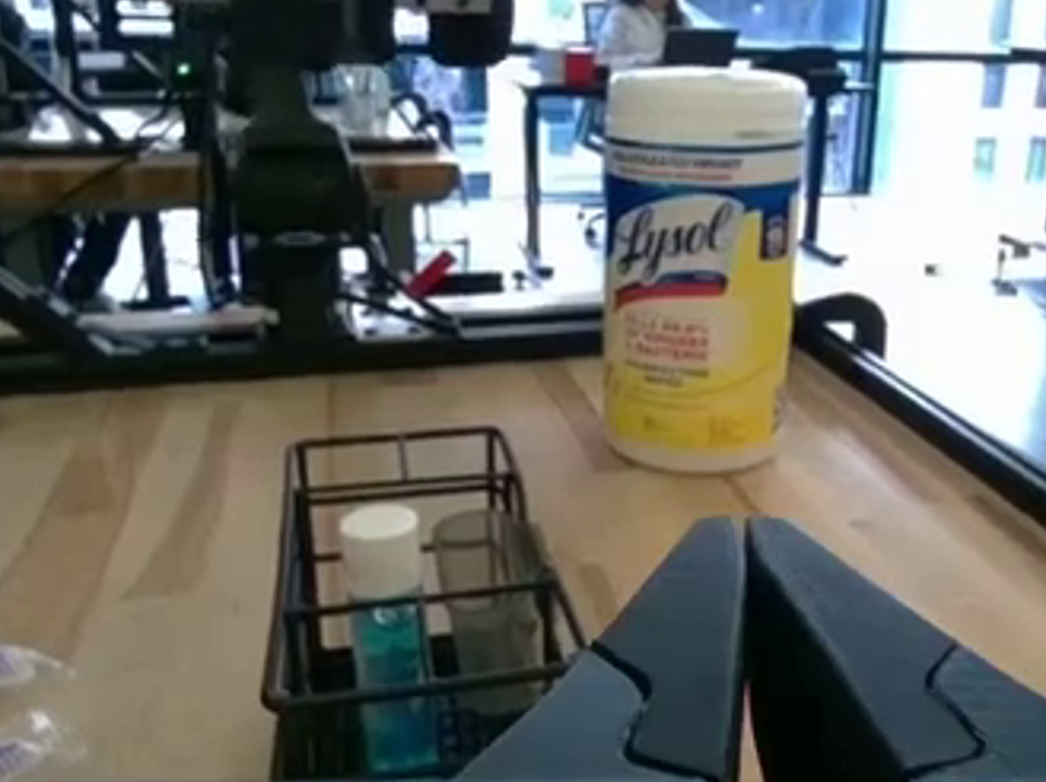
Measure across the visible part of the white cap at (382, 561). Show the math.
Physical span ≈ 2.7 cm
Edge pixels: (377, 505), (385, 594)
Span in the image = √((385 − 377)² + (594 − 505)²) = 89 px
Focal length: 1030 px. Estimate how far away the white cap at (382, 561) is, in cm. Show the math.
Depth = focal length × physical span ÷ span in the image = 1030 × 2.7 ÷ 89 = 31.2 cm
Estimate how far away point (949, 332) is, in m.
3.426
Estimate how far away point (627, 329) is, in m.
0.555
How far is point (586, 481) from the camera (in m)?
0.557
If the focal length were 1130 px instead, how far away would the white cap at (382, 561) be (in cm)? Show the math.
Depth = focal length × physical span ÷ span in the image = 1130 × 2.7 ÷ 89 = 34.3 cm
